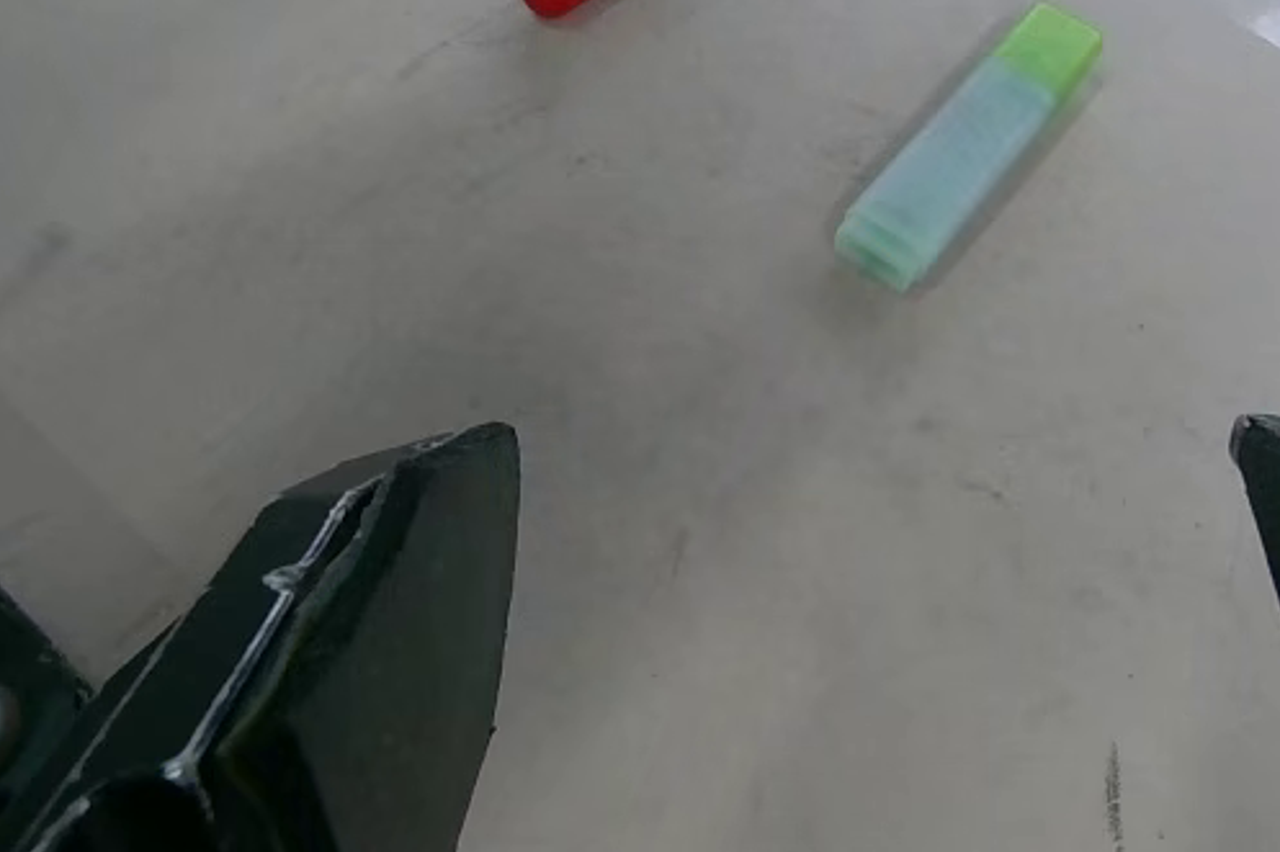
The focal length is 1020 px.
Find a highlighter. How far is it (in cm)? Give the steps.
Pixel: (972, 142)
Edges: (936, 113), (1008, 176)
Size in pixels = √((1008 − 936)² + (176 − 113)²) = 96 px
Physical size ≈ 2.2 cm
Depth = focal length × physical size / size in pixels = 1020 × 2.2 / 96 = 23.4 cm
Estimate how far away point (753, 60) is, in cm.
24.3
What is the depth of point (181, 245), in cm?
20.0
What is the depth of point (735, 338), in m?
0.205
